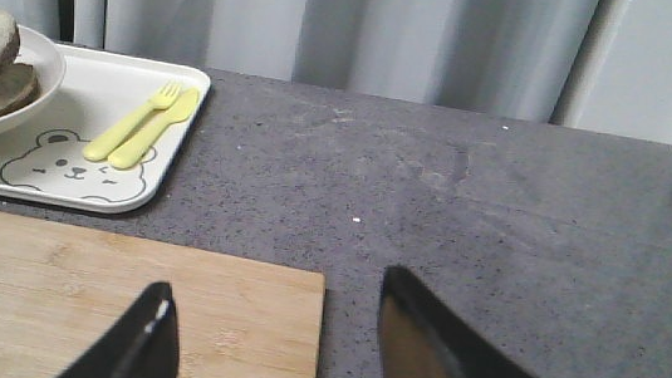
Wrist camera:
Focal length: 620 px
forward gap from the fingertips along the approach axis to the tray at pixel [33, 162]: 37 cm
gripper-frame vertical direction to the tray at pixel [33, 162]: Down
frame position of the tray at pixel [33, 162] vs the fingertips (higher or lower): Higher
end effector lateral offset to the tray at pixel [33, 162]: Left: 20 cm
